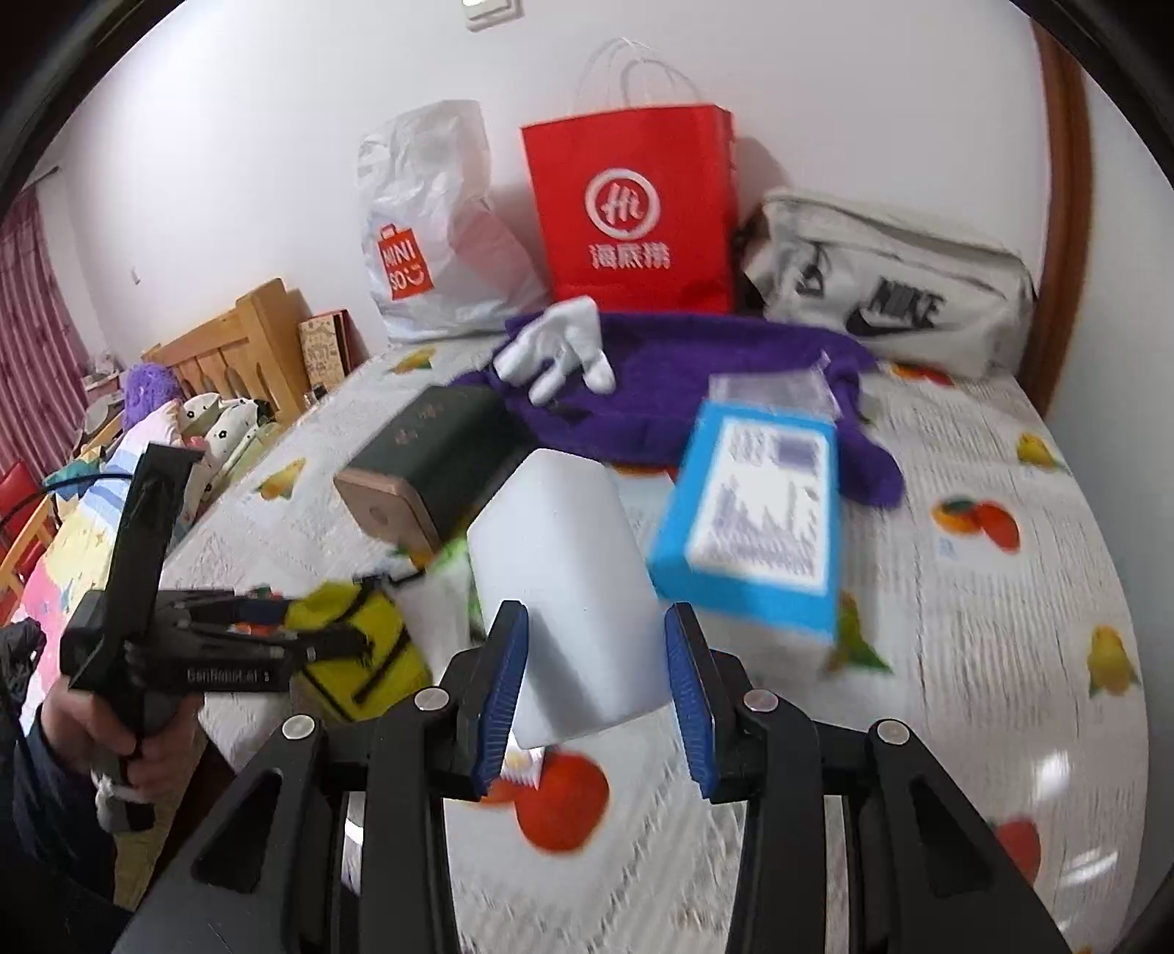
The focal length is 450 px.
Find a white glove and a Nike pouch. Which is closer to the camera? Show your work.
White glove: at (569, 336), depth ≈ 42.2 cm
Nike pouch: at (923, 289), depth ≈ 35.1 cm
Comparison: 35.1 < 42.2
Closer to the camera: Nike pouch
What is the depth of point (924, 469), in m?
0.30
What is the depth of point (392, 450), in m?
0.29
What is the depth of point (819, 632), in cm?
16.4
